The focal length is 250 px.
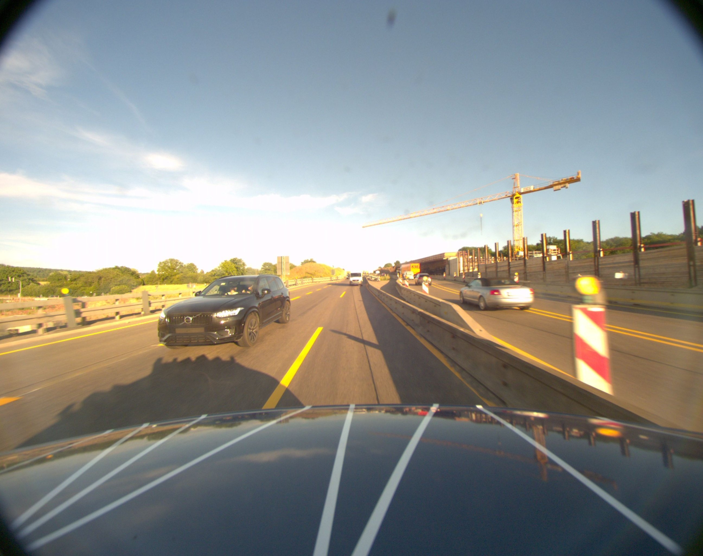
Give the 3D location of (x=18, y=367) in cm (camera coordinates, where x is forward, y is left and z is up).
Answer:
(533, 723, -187)

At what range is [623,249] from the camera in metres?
20.8

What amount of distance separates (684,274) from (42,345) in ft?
109

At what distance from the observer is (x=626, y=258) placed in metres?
20.2

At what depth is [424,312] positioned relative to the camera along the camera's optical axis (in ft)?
30.5

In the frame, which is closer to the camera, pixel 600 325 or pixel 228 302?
pixel 228 302

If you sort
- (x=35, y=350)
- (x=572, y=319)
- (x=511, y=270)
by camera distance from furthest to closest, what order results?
(x=511, y=270) → (x=572, y=319) → (x=35, y=350)

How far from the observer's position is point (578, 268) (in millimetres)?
24429

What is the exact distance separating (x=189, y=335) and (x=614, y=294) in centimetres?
1687

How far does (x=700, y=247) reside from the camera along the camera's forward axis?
15.9 meters

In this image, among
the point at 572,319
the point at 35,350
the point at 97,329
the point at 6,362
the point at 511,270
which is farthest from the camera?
the point at 511,270

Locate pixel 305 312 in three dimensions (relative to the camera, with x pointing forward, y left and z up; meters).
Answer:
(12.61, 2.43, -1.59)

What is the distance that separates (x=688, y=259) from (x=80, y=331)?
33.2 metres

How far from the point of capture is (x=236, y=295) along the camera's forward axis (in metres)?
7.73

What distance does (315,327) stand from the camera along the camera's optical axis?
855cm

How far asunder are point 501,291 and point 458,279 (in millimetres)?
37292

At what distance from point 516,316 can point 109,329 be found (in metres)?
14.9

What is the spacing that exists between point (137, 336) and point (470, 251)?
50.0 meters

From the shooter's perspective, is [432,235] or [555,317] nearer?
[555,317]

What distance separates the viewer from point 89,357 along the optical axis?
5.89 metres

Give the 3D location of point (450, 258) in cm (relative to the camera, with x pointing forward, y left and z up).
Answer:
(5815, -2306, 516)

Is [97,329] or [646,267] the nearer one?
[97,329]

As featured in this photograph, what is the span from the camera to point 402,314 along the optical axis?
9.01 meters
